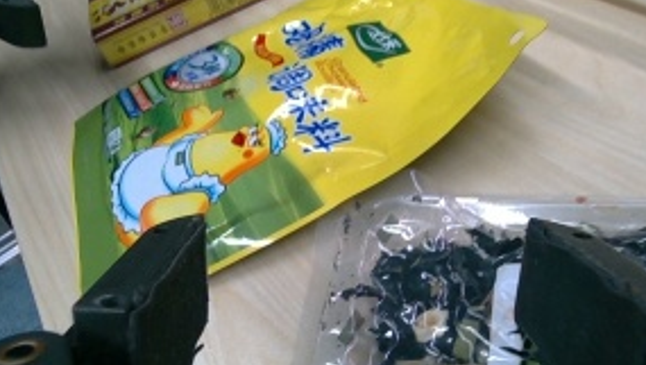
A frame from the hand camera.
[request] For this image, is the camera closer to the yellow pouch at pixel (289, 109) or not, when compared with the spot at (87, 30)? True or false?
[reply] True.
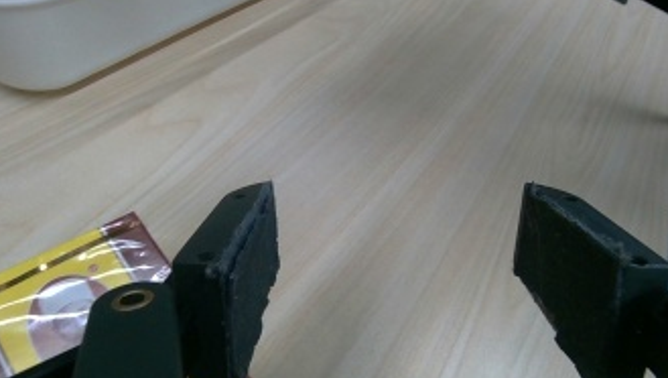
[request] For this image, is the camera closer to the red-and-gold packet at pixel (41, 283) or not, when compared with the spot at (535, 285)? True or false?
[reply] False.
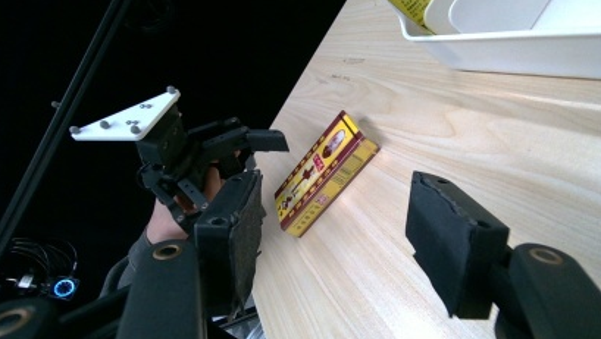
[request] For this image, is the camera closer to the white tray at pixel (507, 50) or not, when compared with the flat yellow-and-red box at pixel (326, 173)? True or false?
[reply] True.
